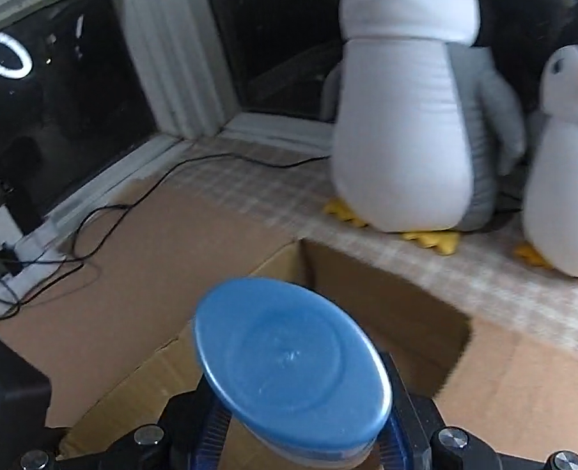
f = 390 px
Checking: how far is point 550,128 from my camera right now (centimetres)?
26.2 centimeters
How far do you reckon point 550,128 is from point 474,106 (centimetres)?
6.9 centimeters
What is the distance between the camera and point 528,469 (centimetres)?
6.0 centimeters
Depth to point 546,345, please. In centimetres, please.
26.2 centimeters
